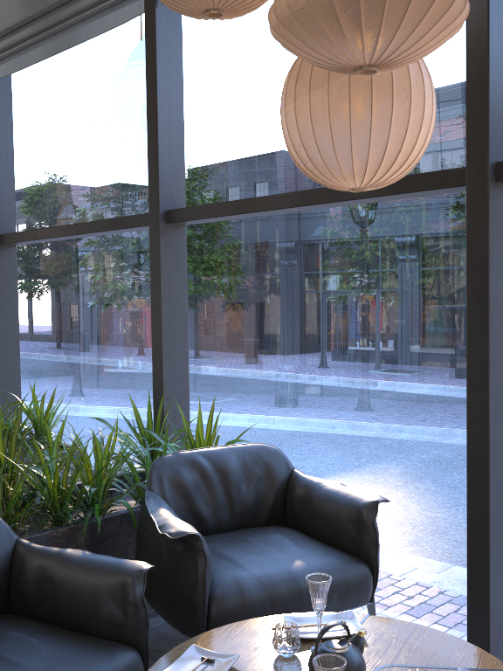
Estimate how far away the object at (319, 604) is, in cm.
239.7
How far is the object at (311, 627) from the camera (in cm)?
253.6
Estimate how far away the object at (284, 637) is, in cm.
237.5
